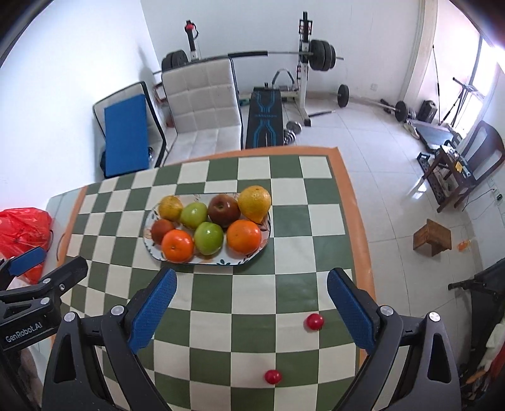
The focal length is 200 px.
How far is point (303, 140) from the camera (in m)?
1.604
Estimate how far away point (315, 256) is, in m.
0.371
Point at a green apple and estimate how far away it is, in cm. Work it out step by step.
Position in the image: (209, 236)
Opposite edges: (208, 222), (208, 254)
Size in pixels = 254 - 222 = 32 px
True size ≈ 6.1 cm
Distance = focal length * true size / size in pixels = 200 * 6.1 / 32 = 38.1 cm
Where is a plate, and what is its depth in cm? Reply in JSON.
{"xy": [225, 257], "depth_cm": 37.1}
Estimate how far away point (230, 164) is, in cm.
50.4
